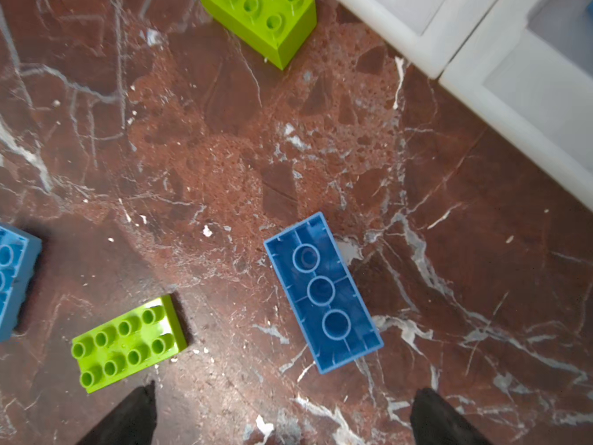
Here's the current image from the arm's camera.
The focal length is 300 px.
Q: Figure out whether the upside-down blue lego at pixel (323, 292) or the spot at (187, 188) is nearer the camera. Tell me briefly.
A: Going with the upside-down blue lego at pixel (323, 292).
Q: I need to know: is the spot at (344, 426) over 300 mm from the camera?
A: No.
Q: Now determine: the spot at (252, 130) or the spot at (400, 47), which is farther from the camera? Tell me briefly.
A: The spot at (252, 130), I'd say.
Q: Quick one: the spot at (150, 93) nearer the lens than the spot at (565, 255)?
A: No.
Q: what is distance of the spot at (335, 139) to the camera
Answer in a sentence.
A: It's about 169 mm away.
